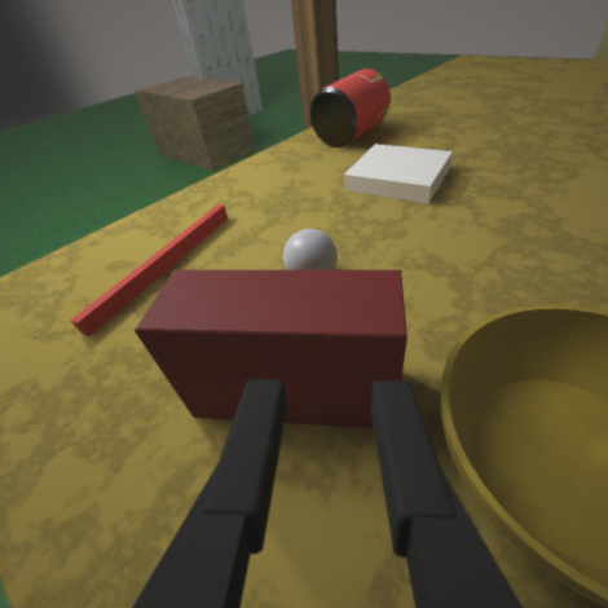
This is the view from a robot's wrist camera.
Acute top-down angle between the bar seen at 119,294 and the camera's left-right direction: 63 degrees
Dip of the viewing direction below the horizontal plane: 43 degrees
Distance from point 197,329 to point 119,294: 0.169 metres
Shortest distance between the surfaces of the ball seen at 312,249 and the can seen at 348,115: 0.252 metres
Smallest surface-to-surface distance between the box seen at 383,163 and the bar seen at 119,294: 0.133 metres
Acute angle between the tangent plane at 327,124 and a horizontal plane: 90 degrees
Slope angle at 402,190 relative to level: 90 degrees
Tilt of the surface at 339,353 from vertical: 0 degrees
